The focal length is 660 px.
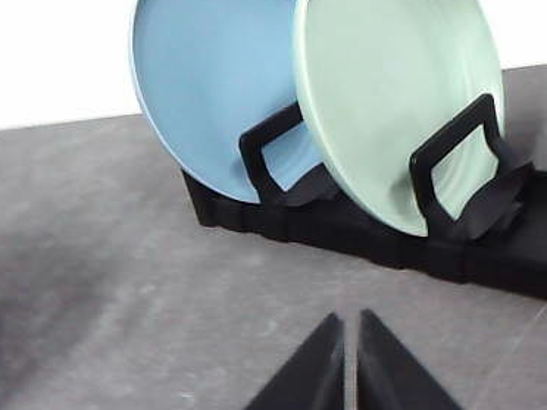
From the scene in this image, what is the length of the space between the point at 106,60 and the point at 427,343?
2.002 ft

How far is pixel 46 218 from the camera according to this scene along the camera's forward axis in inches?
24.33

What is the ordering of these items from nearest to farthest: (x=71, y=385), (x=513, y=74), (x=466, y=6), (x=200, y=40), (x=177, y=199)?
(x=71, y=385) → (x=466, y=6) → (x=200, y=40) → (x=177, y=199) → (x=513, y=74)

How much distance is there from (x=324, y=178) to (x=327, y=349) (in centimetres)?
40.3

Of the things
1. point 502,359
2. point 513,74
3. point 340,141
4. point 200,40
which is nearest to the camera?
point 502,359

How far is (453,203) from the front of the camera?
1.411ft

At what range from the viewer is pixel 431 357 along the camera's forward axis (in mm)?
338

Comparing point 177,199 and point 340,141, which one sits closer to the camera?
point 340,141

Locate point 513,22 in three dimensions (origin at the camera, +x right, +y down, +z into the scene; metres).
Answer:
(0.250, -0.190, 0.665)

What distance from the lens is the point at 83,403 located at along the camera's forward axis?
379 millimetres

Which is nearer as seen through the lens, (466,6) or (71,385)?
(71,385)

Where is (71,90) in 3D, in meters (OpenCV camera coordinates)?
(-0.251, -0.144, 0.863)

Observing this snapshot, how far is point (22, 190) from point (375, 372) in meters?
0.651

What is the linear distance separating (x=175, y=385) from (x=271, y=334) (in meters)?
0.058

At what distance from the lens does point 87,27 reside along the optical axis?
0.813 m

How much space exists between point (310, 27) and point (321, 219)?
13.9 cm

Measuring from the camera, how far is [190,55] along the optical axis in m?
0.483

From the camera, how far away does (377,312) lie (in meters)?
0.382

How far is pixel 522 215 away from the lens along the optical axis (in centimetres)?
42.2

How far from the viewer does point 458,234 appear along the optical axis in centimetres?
38.2

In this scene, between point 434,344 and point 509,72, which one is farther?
point 509,72

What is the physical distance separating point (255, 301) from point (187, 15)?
0.211m

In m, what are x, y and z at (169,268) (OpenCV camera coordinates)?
(-0.073, 0.045, 0.486)
